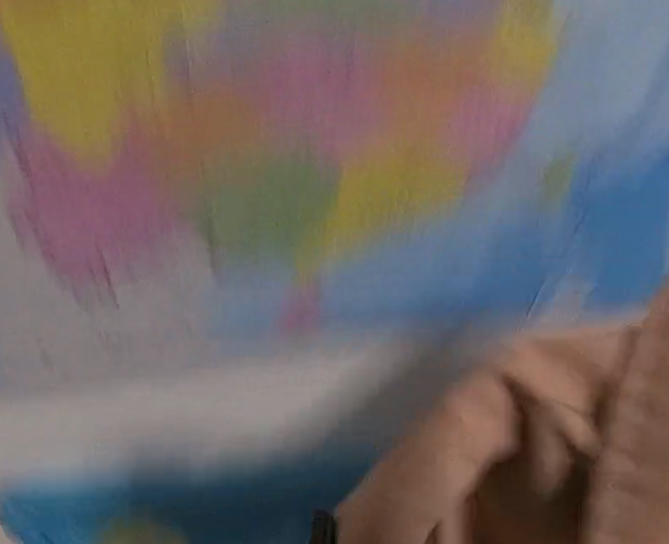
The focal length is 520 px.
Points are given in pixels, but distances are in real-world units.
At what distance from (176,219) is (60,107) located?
0.358 feet

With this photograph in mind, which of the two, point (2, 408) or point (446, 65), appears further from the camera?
point (2, 408)

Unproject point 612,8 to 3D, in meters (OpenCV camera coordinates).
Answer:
(0.167, -0.178, 0.262)

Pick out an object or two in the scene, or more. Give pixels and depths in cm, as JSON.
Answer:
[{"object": "blurred colourful map", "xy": [201, 96], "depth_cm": 28.5}]

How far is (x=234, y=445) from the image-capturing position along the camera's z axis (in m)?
0.373

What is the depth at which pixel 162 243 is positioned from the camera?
0.317m

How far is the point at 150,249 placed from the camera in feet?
1.043

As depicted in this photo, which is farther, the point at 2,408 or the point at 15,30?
the point at 2,408

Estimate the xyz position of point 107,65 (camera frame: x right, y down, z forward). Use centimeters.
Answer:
(-13.4, -13.1, 27.4)

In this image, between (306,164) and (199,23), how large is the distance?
0.109 m

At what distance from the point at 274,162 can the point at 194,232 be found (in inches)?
2.60

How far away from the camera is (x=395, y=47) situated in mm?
278

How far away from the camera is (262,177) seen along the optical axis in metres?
0.304

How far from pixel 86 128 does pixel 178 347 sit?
0.530 feet

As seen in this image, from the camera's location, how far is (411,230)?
12.40 inches

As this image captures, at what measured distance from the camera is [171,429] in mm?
367

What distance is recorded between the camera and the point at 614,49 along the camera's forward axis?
0.270 metres

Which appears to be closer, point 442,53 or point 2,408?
point 442,53
